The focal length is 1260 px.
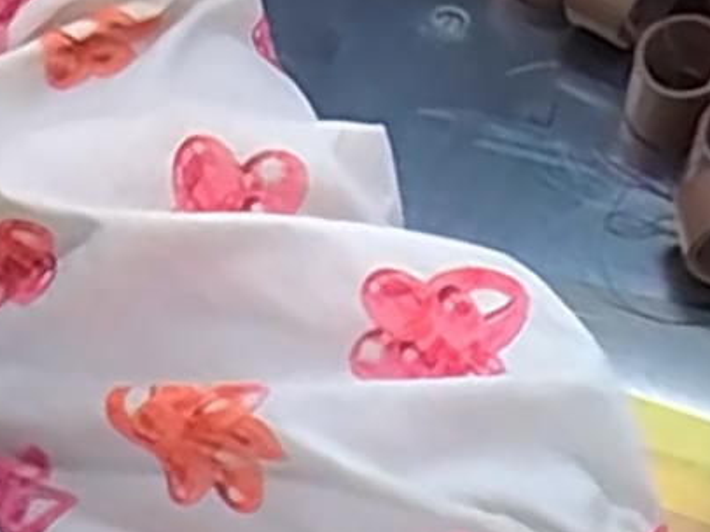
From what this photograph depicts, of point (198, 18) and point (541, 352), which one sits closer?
point (541, 352)

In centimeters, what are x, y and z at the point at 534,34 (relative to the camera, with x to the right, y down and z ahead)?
(5.1, -6.6, 36.0)

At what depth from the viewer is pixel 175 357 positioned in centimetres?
20.7

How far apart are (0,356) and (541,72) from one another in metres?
0.19

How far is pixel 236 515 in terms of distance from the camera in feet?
0.65

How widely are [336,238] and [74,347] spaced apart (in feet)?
0.16

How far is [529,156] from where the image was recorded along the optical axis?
32.1 centimetres

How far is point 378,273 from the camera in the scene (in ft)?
0.65

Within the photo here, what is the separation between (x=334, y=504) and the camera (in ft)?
0.60

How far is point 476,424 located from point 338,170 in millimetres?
53

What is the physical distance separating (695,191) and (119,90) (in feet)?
0.45

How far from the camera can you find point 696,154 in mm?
296

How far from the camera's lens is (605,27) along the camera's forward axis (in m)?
0.34

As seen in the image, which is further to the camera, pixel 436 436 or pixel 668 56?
pixel 668 56

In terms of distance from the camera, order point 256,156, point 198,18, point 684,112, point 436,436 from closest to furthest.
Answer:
point 436,436 → point 256,156 → point 198,18 → point 684,112

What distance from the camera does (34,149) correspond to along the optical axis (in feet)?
0.67

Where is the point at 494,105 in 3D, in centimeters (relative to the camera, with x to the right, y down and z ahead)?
(3.6, -4.2, 33.1)

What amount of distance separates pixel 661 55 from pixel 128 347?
0.583 ft

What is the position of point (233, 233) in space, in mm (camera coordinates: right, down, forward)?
(-19, -5, 194)

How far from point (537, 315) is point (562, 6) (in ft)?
0.55

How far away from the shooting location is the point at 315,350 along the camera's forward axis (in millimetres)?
204

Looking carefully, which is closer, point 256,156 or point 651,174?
point 256,156

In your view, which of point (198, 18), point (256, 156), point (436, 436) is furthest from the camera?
point (198, 18)
